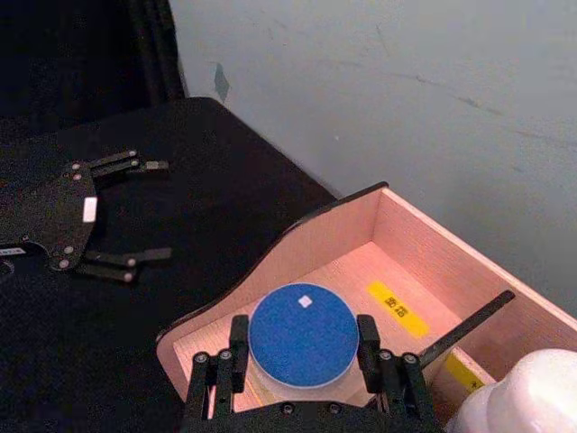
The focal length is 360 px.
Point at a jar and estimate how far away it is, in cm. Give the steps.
Pixel: (304, 336)
Edge pixels: (250, 335), (358, 335)
Size in the image = 358 - 250 = 108 px
Physical size ~ 4.6 cm
Distance = focal length * physical size / size in the image = 360 * 4.6 / 108 = 15.3 cm
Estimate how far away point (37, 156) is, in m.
0.584
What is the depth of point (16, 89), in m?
0.689
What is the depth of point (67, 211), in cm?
24.9
